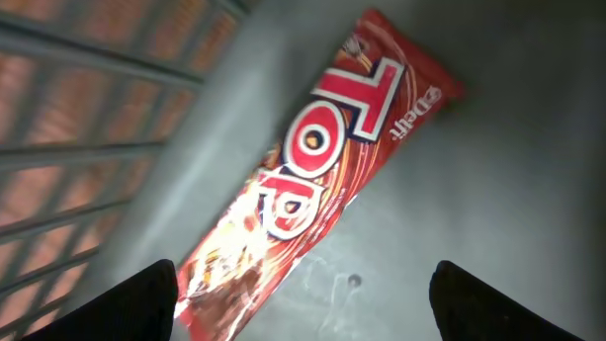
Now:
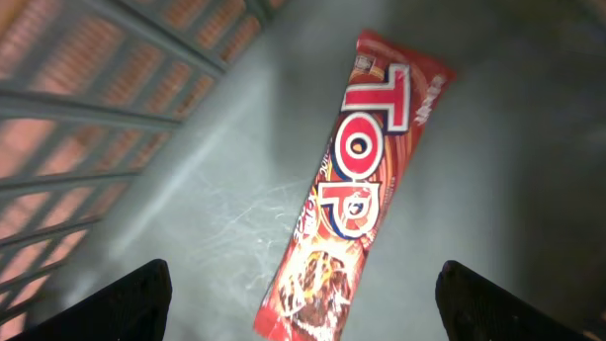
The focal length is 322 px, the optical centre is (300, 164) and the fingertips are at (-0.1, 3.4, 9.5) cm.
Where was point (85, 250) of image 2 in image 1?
[90, 281]
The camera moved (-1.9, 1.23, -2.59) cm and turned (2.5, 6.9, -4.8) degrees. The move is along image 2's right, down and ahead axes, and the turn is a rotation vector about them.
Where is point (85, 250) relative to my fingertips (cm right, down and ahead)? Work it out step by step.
Match in image 1: (90, 281)
Lens distortion: small
Corrected for the turn = (90, 281) rotated by (-2.5, -6.9, 4.8) degrees = (14, 287)
Shift in x = 14 - 85 = -71 px
Pixels from centre = 14 - 300 = -286 px
Depth = (focal length * move right - pixels from centre * move ahead) / shift = (322 * (-1.9) - (-286) * (-2.59)) / (-71) = (-611.8 - 740.74) / (-71) = -1352.54 / (-71) = 19.0 cm
Right of the camera ≈ -12.9 cm
Down from the camera ≈ 5.1 cm
Offset = (right, down, depth) - fingertips = (-12.9, 5.1, 19.0) - (-0.1, 3.4, 9.5) = (-12.8, 1.7, 9.5) cm
Would closing now pinch that exact spot? no
